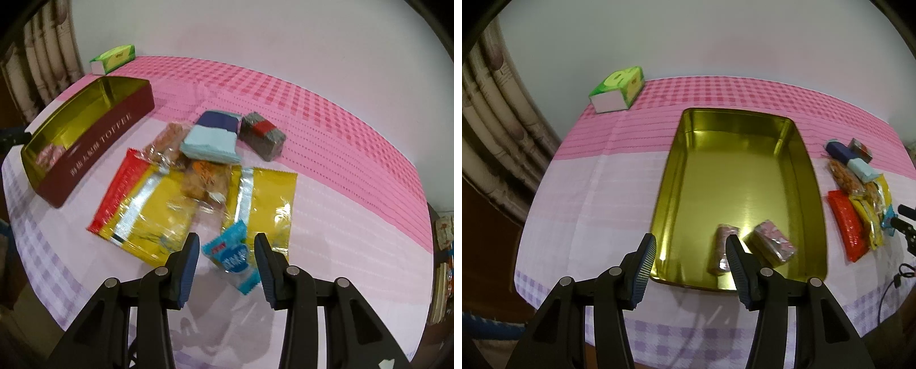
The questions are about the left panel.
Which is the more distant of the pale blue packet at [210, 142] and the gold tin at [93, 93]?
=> the gold tin
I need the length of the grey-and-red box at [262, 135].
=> approx. 6.6 centimetres
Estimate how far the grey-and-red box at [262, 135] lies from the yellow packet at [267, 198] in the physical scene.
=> approx. 7.9 centimetres
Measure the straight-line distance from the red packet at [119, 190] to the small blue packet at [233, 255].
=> approx. 13.0 centimetres
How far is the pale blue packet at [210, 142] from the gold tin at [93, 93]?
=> approx. 32.3 centimetres
